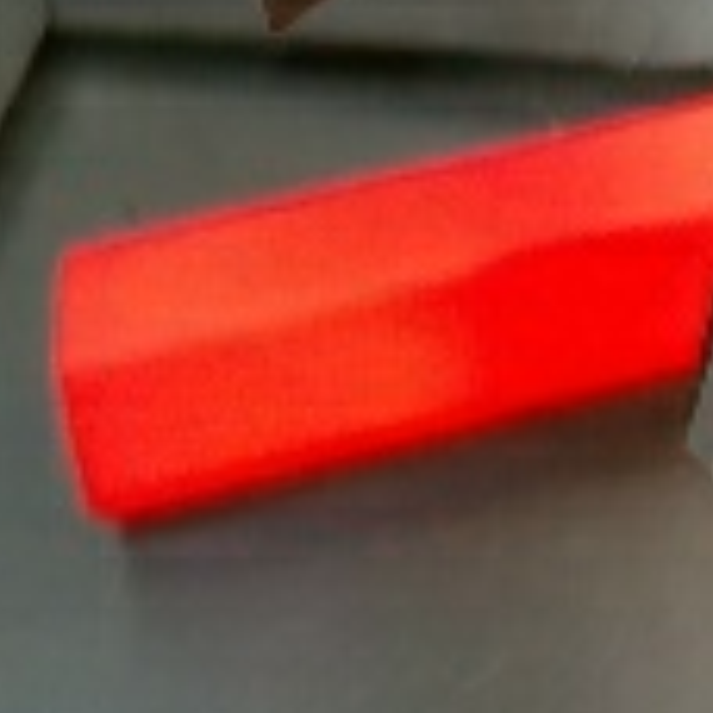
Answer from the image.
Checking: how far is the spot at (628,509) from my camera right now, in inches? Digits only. 7.2
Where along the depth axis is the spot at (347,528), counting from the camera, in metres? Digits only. 0.187
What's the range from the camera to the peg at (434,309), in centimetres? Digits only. 17.0
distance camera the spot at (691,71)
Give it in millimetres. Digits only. 230
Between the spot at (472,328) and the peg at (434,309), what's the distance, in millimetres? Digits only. 7
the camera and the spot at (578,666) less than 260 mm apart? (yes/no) yes
